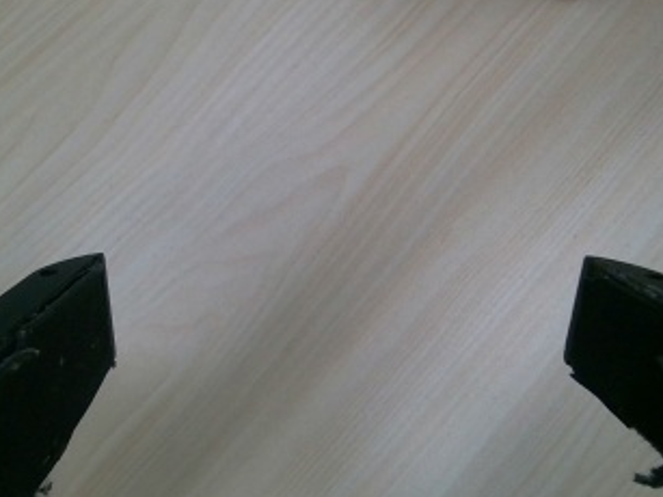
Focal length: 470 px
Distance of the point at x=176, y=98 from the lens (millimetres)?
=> Around 237 mm
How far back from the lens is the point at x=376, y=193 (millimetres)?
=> Around 233 mm
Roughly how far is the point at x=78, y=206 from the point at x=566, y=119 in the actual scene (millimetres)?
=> Around 250 mm
